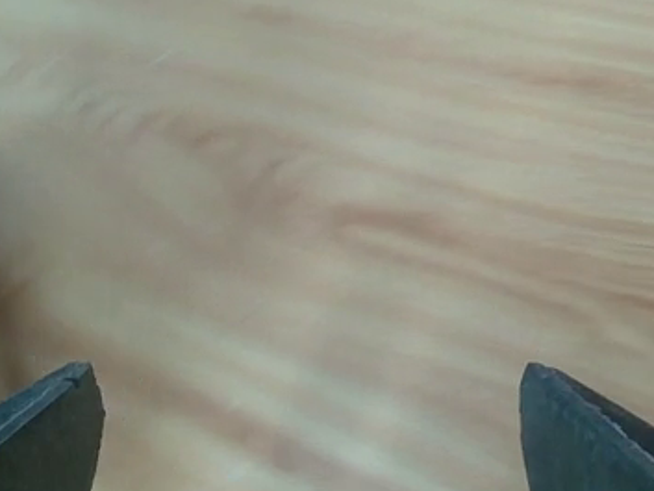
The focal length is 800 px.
Check whether the distance from the camera to the surface at [614, 75] is below 0.2 m. (Y/N) N.
Estimate the camera's range to the surface at [291, 63]. Answer in meters. Reply in plain English. Relative to the camera, the surface at [291, 63] sits at a depth of 0.363 m.
The surface at [467, 264] is how far from the camera? Answer in meters. Reply in plain English. The range from the camera to the surface at [467, 264] is 0.300 m.
How far off is the surface at [50, 102] from whoever took this picture? Answer in meters. Reply in plain English. From the lens, the surface at [50, 102] is about 0.408 m away.
What's the depth to the surface at [603, 328]? Answer in meters. Reply in plain English. The range from the camera to the surface at [603, 328] is 0.274 m.
